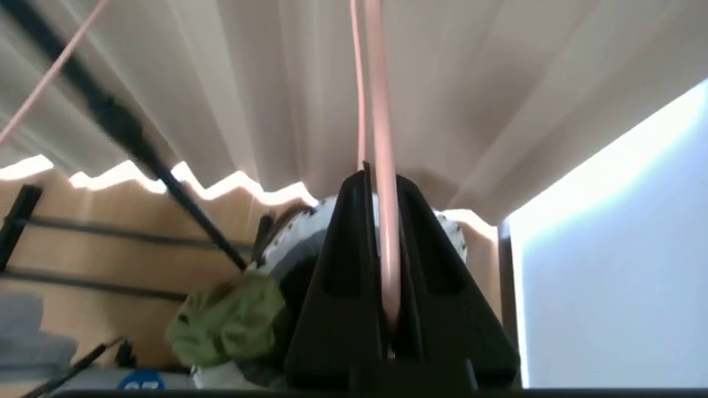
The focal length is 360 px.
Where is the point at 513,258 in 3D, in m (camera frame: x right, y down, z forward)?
(0.465, 0.164, 1.019)

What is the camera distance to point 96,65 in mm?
657

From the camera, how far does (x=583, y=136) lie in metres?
0.694

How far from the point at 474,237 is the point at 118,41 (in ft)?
3.298

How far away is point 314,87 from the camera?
72.2cm

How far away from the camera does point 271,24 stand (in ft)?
1.904

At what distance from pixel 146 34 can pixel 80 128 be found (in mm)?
451

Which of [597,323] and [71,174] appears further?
[71,174]

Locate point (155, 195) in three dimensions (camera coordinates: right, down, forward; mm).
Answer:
(-588, -18, 1065)

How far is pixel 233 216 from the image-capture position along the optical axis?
1.065 metres

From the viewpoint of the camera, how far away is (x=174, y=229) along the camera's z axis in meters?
1.037

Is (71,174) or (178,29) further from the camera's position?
(71,174)

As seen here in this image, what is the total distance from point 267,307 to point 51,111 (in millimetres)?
684

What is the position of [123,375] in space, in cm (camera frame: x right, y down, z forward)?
(-44.8, 34.3, 69.3)

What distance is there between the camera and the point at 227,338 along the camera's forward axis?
560 millimetres

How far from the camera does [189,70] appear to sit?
0.660 metres

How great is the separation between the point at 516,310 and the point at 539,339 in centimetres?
11.1

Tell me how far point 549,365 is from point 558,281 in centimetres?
20.1

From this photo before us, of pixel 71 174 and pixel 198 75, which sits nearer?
pixel 198 75

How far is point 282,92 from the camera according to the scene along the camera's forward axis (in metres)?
0.749

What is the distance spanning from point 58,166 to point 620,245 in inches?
55.03
